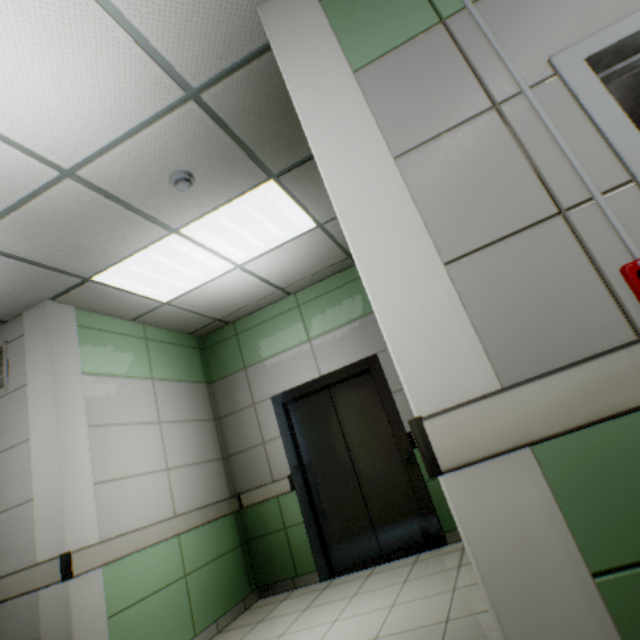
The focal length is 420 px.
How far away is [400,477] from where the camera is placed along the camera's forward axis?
4.88 meters

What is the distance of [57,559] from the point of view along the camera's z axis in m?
3.37

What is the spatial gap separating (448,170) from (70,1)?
1842 mm

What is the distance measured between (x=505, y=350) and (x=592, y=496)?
1.53 ft

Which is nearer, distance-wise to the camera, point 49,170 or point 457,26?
point 457,26

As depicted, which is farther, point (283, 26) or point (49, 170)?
point (49, 170)

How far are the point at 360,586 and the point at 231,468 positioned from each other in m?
2.17

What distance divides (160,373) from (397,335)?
4236 millimetres

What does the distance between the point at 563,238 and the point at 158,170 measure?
2.61 metres

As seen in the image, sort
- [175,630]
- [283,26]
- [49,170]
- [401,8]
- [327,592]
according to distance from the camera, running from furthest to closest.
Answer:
[327,592] → [175,630] → [49,170] → [283,26] → [401,8]

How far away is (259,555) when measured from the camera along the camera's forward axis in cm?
524

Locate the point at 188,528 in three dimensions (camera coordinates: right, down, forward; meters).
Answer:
(-1.33, 2.11, 4.52)

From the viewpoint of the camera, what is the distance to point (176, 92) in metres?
2.39

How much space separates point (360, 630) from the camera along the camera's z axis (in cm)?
316

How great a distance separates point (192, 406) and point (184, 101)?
3831mm

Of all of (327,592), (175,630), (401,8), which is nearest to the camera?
(401,8)

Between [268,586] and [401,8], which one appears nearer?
[401,8]

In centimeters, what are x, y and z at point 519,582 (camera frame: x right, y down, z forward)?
(57, 74, 123)

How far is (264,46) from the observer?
2288mm

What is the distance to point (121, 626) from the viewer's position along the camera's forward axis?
359cm

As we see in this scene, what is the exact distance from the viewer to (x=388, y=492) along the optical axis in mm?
4906

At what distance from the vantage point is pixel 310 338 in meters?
5.50

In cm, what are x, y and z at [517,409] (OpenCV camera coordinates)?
(60, 27, 128)
